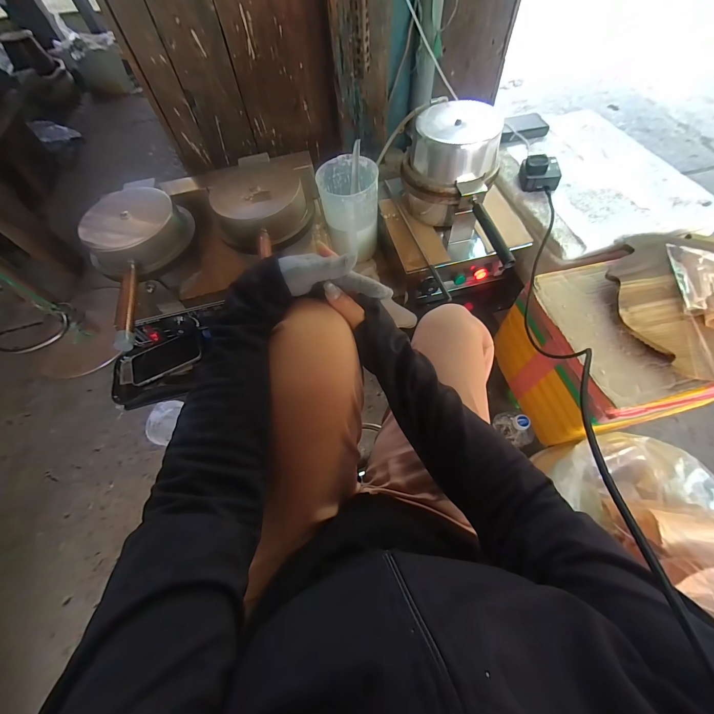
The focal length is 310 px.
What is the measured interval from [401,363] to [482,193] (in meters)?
0.439

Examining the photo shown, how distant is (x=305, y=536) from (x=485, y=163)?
686 millimetres

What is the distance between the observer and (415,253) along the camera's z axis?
2.171 feet

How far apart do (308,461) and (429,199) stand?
55.9 centimetres

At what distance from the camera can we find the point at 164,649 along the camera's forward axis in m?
0.167

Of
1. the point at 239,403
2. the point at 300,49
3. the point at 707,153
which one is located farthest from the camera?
the point at 707,153

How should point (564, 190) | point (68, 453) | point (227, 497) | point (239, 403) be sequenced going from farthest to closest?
point (68, 453), point (564, 190), point (239, 403), point (227, 497)

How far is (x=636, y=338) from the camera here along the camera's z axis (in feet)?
1.707

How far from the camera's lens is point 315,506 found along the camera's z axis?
0.337m

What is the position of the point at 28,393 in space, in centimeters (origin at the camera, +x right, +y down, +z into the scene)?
(-105.2, 11.7, 100.4)

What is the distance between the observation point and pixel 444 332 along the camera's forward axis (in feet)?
1.629

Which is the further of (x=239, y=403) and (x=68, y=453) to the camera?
(x=68, y=453)

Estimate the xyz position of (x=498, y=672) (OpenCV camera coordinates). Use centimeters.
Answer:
(6.1, 13.5, 13.4)

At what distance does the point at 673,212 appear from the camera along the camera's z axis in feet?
2.082

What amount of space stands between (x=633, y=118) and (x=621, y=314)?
1722mm

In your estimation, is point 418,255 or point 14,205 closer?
point 418,255

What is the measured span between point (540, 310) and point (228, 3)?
0.959 meters

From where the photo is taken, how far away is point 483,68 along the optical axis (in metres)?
0.951

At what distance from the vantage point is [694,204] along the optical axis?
0.641m

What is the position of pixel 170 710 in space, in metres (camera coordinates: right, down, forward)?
(-0.092, 0.174, 0.154)

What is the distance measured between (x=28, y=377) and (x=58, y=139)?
4.726 feet

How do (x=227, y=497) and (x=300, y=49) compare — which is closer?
(x=227, y=497)

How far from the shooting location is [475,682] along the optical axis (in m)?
0.127
